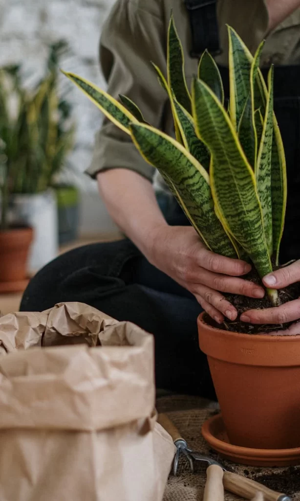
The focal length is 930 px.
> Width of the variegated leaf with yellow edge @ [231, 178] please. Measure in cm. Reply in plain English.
The width across the variegated leaf with yellow edge @ [231, 178] works out to 5.7 centimetres.
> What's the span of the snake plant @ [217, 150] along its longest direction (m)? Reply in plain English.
The estimate for the length of the snake plant @ [217, 150] is 0.425 metres.
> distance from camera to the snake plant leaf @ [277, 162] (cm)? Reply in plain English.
The distance between the lens and the snake plant leaf @ [277, 162] is 139.3 centimetres.
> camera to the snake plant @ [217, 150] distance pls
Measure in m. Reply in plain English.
The distance between the lens and the snake plant @ [217, 150] is 1.220 metres.
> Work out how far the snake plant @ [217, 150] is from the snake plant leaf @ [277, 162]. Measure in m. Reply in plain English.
Taking depth into account, the snake plant @ [217, 150] and the snake plant leaf @ [277, 162] are 0.201 metres apart.
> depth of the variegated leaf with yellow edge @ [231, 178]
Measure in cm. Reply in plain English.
The z-distance from the camera to the variegated leaf with yellow edge @ [231, 178] is 124.4 centimetres.
